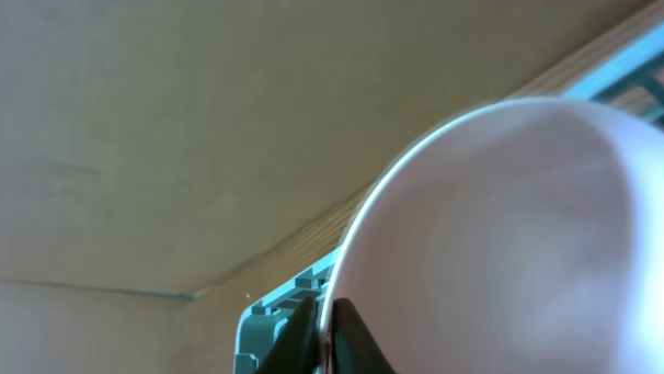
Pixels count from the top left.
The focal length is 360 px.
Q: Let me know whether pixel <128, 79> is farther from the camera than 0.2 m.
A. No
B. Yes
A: B. Yes
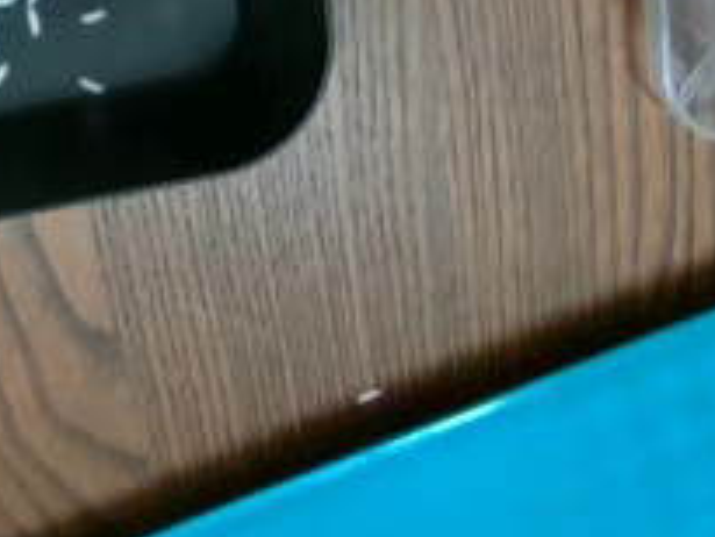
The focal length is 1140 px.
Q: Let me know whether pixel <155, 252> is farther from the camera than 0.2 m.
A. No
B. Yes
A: B. Yes
